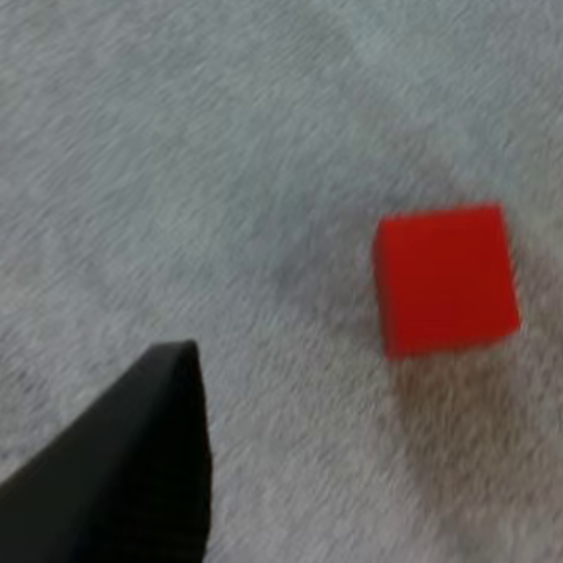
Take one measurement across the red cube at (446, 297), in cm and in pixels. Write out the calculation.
Physical span ≈ 4.0 cm
Opposite edges: (435, 210), (454, 350)
Span in pixels = √((454 − 435)² + (350 − 210)²) = 141 px
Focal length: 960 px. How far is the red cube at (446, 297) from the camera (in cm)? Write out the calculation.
Distance from the camera = focal length × physical span / span in pixels = 960 × 4.0 / 141 = 27.2 cm
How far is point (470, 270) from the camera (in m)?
0.269
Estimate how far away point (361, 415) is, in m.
0.296
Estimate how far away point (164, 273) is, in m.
0.299
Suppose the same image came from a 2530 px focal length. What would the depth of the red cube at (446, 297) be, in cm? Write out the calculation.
Distance from the camera = focal length × physical span / span in pixels = 2530 × 4.0 / 141 = 71.8 cm
